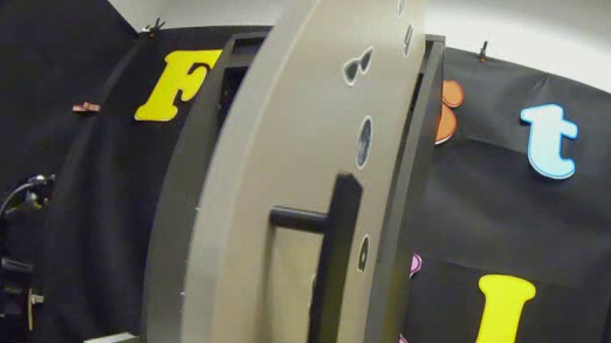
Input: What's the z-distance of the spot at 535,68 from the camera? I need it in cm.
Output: 102.8 cm.
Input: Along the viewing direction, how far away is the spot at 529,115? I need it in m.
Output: 0.947 m.
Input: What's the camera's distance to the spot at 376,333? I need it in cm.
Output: 41.3 cm.
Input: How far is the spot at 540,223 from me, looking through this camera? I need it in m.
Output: 0.847 m.
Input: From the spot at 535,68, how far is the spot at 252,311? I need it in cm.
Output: 123.5 cm.
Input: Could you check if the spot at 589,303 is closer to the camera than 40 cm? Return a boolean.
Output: False
